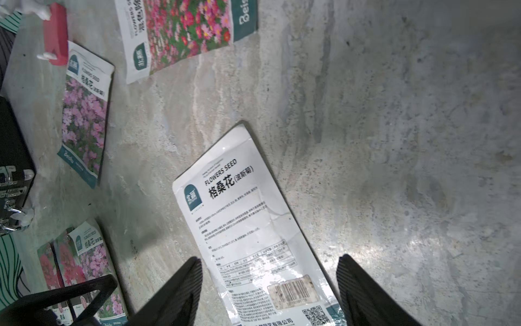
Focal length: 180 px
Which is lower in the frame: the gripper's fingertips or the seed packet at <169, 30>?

the gripper's fingertips

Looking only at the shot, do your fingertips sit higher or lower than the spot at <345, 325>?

higher

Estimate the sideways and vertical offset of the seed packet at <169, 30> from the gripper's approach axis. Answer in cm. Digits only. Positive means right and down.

(-10, -12)

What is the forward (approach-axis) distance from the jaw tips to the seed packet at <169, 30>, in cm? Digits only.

15

